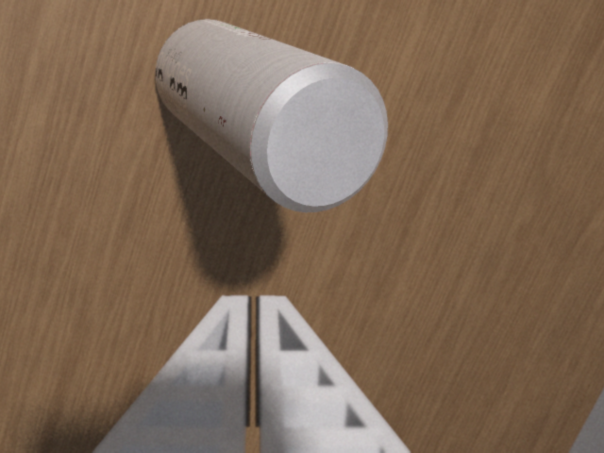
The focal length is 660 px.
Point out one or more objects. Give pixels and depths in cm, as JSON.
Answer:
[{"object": "can", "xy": [276, 112], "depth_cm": 21.2}]

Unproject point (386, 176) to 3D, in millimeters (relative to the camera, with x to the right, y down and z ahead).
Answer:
(52, -31, 411)

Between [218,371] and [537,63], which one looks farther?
[537,63]

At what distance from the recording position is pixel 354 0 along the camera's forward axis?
1.167 feet

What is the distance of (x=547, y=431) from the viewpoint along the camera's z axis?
602mm

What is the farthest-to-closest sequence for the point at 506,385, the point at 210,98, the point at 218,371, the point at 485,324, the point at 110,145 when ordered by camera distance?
1. the point at 506,385
2. the point at 485,324
3. the point at 110,145
4. the point at 210,98
5. the point at 218,371

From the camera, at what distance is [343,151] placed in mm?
228

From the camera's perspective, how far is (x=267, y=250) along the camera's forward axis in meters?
0.393

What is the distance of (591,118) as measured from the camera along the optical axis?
47.1 cm

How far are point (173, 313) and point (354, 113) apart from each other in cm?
20.3

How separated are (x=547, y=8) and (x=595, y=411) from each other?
1.754 metres

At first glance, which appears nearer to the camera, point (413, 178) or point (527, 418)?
point (413, 178)

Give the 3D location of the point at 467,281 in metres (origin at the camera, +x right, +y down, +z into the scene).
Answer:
(0.119, 0.040, 0.480)

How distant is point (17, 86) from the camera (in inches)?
11.65

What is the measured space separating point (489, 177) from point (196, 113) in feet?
0.821

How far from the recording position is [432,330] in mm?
484

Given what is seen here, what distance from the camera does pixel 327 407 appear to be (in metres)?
0.092

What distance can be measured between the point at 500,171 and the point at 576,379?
0.244 metres
